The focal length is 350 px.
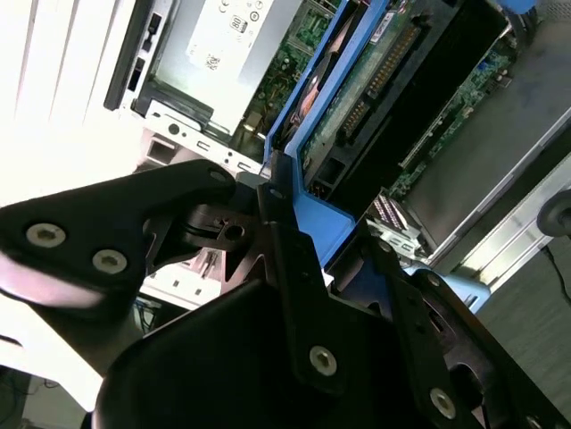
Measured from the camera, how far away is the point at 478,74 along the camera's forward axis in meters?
0.413

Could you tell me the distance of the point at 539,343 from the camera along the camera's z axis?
6.440 ft

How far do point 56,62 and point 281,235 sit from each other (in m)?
0.461

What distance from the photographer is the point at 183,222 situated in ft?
0.332

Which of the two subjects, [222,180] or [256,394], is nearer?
[256,394]

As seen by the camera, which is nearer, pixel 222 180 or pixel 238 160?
pixel 222 180

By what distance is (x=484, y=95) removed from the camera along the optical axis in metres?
0.425

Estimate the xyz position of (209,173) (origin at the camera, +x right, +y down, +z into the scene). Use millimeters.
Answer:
(-23, -12, 108)

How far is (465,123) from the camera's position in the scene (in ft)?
1.442

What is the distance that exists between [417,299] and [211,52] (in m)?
0.246

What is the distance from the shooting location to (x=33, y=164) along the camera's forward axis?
482 mm

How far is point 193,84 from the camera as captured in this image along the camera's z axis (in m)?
0.282

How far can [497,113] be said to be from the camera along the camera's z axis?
1.278 ft

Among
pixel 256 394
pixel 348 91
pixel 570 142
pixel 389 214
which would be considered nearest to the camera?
pixel 256 394

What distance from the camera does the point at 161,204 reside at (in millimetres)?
88

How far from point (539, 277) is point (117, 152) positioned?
6.471ft

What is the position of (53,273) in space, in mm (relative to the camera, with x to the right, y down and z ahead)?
(-41, 11, 62)

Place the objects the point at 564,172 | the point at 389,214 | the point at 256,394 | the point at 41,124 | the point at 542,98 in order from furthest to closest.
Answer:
the point at 564,172 > the point at 41,124 > the point at 389,214 > the point at 542,98 > the point at 256,394

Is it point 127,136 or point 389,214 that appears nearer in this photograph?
point 389,214

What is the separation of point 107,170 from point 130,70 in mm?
261

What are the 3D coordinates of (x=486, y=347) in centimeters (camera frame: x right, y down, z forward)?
(5.6, 3.7, 9.6)

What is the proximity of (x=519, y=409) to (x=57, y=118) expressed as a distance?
0.533 m

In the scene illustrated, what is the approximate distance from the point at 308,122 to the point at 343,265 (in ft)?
0.230
